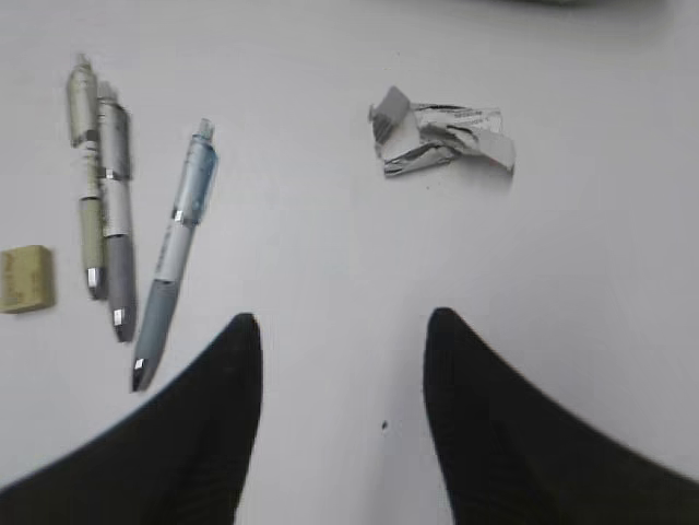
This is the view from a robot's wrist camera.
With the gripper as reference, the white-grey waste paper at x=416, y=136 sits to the right.
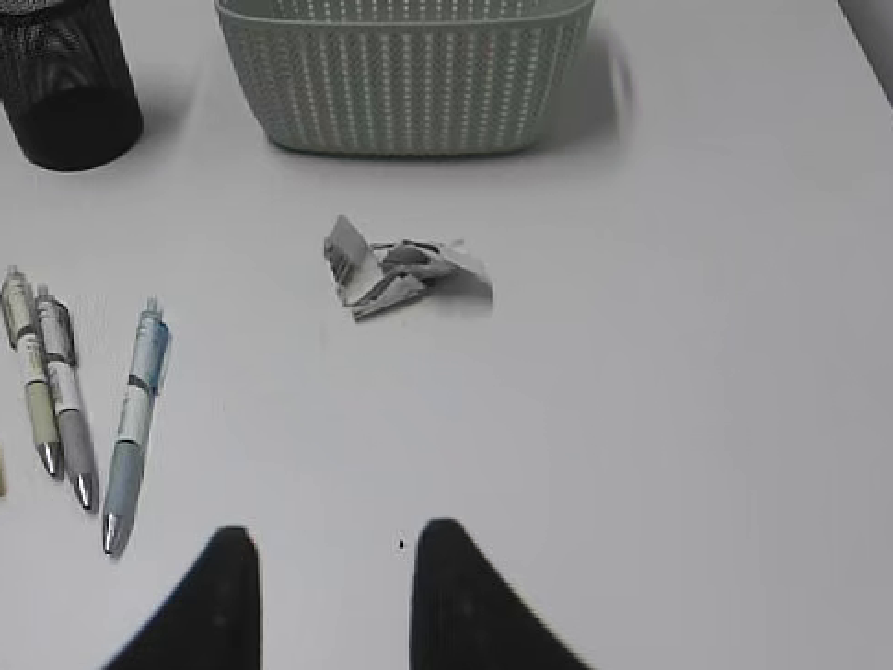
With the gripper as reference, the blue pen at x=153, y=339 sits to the left.
